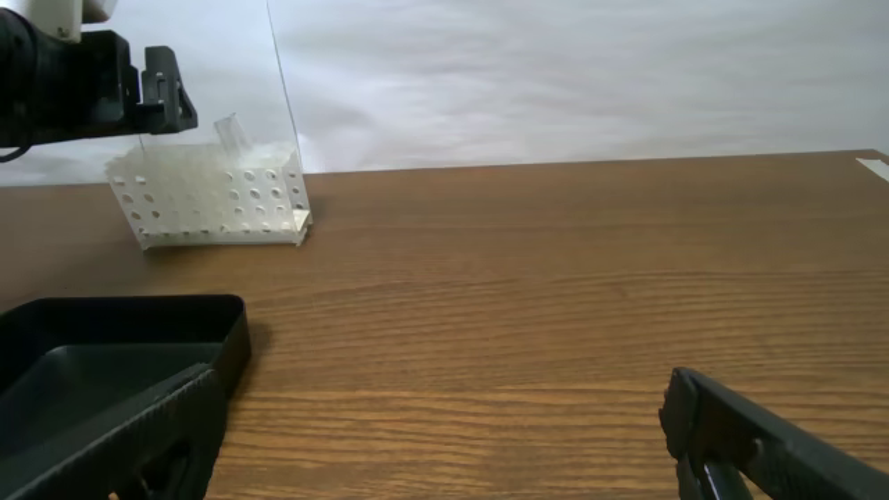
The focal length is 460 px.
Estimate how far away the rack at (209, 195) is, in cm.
45.3
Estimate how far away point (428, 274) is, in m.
0.42
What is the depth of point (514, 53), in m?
0.55
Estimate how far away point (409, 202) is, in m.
0.55
